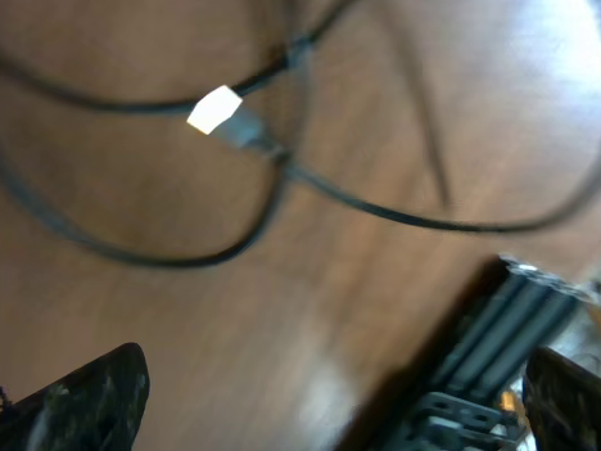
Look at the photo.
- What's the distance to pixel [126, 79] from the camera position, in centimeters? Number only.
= 22
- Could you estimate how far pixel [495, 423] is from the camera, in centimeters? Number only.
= 29
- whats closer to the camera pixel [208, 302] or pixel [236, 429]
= pixel [208, 302]
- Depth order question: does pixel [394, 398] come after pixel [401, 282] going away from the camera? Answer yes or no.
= yes
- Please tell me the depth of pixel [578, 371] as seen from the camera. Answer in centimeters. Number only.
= 7
